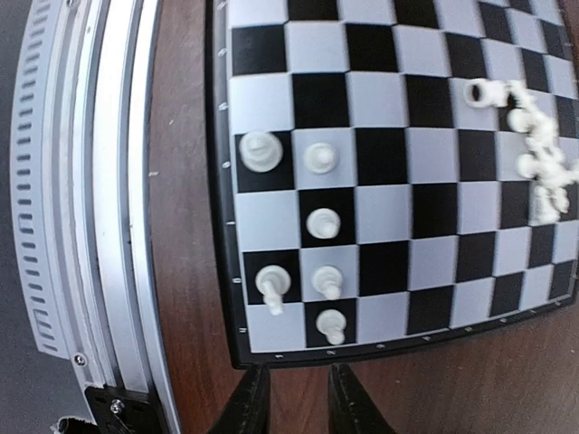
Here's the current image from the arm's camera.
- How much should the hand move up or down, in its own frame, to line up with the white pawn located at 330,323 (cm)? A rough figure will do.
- 3 centimeters down.
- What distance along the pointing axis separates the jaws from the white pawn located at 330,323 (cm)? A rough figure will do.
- Around 6 centimeters.
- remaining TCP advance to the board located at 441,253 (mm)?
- Around 82 millimeters.
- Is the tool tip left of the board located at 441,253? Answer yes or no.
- Yes.
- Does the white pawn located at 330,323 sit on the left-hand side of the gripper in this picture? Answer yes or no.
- No.
